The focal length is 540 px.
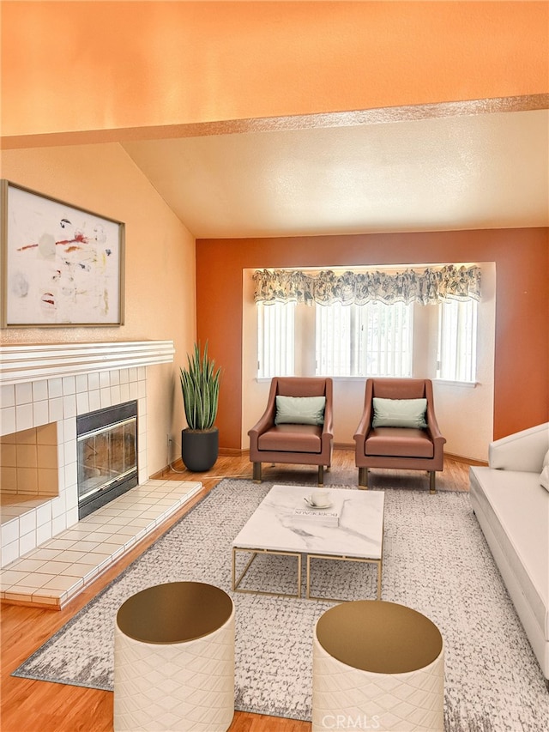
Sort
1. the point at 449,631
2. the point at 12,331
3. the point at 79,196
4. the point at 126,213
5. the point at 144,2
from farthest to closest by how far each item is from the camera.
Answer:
the point at 126,213 > the point at 79,196 > the point at 12,331 > the point at 449,631 > the point at 144,2

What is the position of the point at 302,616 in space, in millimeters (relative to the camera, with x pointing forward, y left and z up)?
(2727, -141, -1264)

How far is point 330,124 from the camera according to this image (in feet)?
6.75

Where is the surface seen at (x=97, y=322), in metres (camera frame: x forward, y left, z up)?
(4.04, 1.33, 0.33)

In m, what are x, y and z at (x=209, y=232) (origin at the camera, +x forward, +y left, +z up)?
(5.95, 0.71, 1.47)

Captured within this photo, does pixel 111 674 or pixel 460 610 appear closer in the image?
pixel 111 674

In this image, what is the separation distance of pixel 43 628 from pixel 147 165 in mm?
3625

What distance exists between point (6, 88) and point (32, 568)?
2.49 meters

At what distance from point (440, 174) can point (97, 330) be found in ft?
10.2

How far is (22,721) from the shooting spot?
198cm

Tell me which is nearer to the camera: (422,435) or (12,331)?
(12,331)

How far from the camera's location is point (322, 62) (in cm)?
190

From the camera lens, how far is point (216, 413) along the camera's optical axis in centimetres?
594

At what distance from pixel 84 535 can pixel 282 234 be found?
3717 mm

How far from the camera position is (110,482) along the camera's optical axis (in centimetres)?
430

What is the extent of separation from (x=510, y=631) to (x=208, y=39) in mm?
2885

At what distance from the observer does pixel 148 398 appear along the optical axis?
5.00m

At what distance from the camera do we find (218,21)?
1.97 meters

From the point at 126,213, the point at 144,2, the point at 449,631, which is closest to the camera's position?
the point at 144,2

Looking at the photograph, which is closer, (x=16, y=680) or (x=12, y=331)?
(x=16, y=680)

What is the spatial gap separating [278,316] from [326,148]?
2559mm

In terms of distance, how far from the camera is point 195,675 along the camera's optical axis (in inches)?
70.6

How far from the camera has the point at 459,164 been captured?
4.45 metres
